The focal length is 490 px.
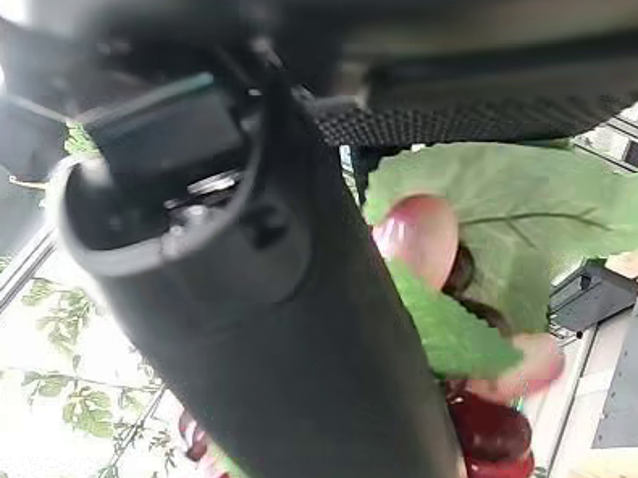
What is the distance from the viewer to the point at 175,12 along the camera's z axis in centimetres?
4.8

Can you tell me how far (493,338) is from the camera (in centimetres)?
10.0

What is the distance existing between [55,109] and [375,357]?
0.04m

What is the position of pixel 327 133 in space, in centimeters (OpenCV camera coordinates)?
(0.1, -1.6, 7.7)

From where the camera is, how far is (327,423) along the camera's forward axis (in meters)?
0.06

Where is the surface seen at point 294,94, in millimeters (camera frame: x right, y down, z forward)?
(-2, -16, 57)

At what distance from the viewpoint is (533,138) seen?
0.263 ft

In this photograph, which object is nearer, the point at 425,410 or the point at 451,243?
the point at 425,410

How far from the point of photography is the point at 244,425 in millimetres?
60

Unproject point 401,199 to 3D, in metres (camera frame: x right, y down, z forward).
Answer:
(0.018, -0.009, 0.109)

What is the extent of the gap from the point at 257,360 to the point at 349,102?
0.108 feet

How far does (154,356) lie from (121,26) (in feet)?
0.11

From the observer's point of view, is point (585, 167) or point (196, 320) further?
point (585, 167)

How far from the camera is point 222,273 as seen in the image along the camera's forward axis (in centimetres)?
5.1

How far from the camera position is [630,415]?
2.209ft

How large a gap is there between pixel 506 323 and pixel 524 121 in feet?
0.20

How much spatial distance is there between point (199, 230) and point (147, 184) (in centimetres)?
1.2

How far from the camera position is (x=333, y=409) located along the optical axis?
60 mm

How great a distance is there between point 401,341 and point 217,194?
1.20 inches

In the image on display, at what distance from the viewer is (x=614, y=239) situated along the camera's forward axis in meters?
0.11

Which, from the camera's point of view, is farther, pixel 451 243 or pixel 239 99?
pixel 451 243
